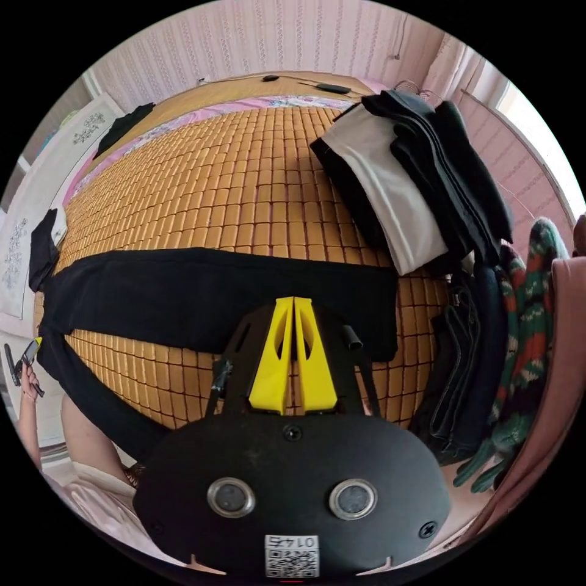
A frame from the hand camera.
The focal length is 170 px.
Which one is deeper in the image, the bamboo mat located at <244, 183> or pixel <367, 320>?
bamboo mat located at <244, 183>
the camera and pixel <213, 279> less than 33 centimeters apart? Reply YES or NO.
YES.
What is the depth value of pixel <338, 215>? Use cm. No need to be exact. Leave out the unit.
22
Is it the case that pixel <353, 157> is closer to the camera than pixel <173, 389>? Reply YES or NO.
YES.
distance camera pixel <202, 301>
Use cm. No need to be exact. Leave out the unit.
19
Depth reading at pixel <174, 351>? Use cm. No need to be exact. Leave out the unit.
18
